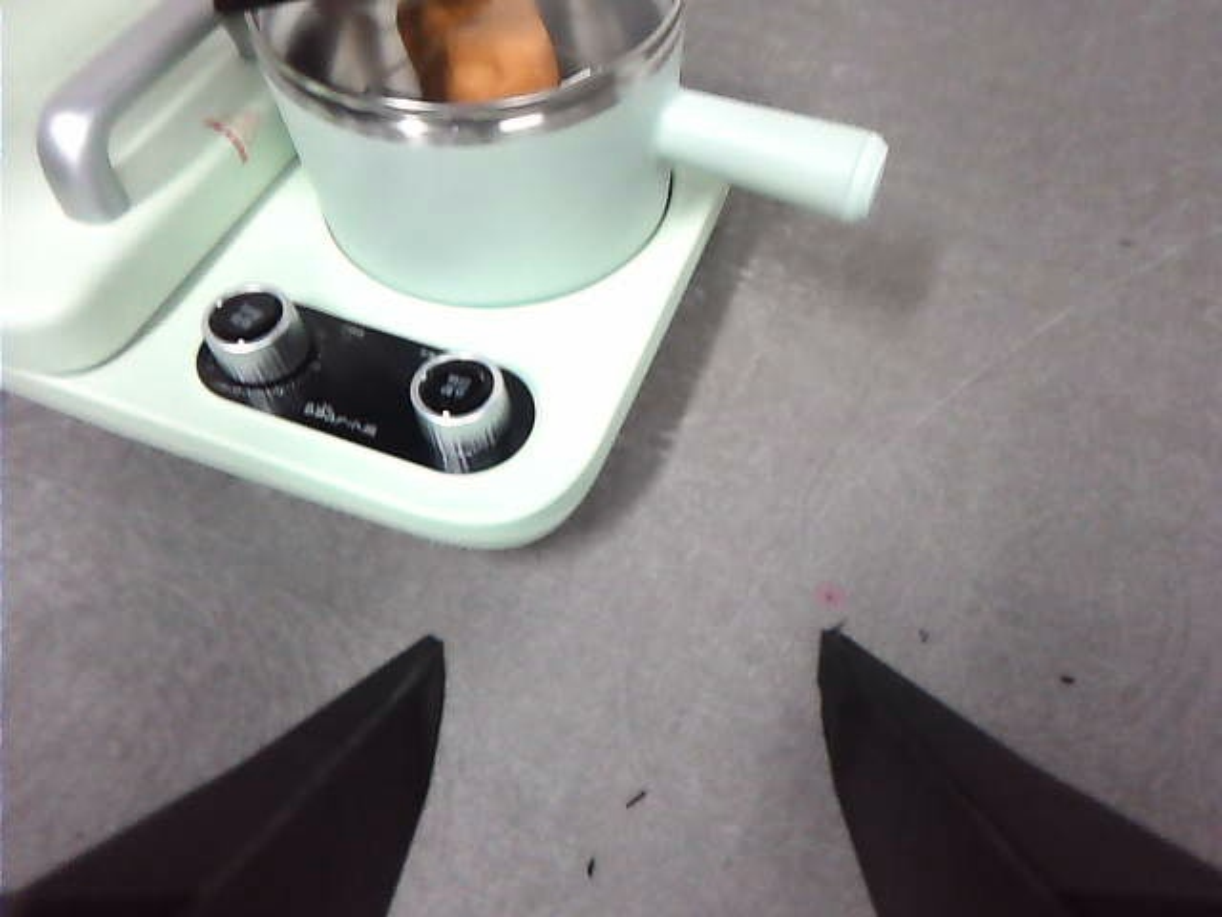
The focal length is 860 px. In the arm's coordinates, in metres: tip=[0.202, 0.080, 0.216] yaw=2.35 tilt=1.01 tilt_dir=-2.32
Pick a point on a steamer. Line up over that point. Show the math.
Steamer: pixel (497, 190)
Where the gripper would land: (661, 905)
Offset right in the image: about -0.051 m
Offset up in the image: about 0.201 m
Image right, in the arm's axes = (cos(yaw), sin(yaw)) = (cos(2.35), sin(2.35)) = (-0.703, 0.711)
Image up, in the arm's axes = (-sin(yaw), cos(yaw)) = (-0.711, -0.703)
Move = offset right * image right + offset up * image up = -0.051 * (-0.703, 0.711) + 0.201 * (-0.711, -0.703) = (-0.107, -0.178) m
Goal = tip + move = (0.202, 0.080) + (-0.107, -0.178) = (0.095, -0.098) m
Length of the move = sqrt((-0.107)^2 + (-0.178)^2) = 0.208 m
Lined up already (within 0.02 m)? 0.208 >= 0.02, so no
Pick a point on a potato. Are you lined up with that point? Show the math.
Potato: pixel (480, 46)
Where the gripper would land: (661, 905)
Offset right in the image: about -0.057 m
Offset up in the image: about 0.251 m
Image right, in the arm's axes = (cos(yaw), sin(yaw)) = (cos(2.35), sin(2.35)) = (-0.703, 0.711)
Image up, in the arm's axes = (-sin(yaw), cos(yaw)) = (-0.711, -0.703)
Move = offset right * image right + offset up * image up = -0.057 * (-0.703, 0.711) + 0.251 * (-0.711, -0.703) = (-0.138, -0.217) m
Goal = tip + move = (0.202, 0.080) + (-0.138, -0.217) = (0.064, -0.137) m
Length of the move = sqrt((-0.138)^2 + (-0.217)^2) = 0.257 m
Lined up (within 0.02 m)? 0.257 >= 0.02, so no
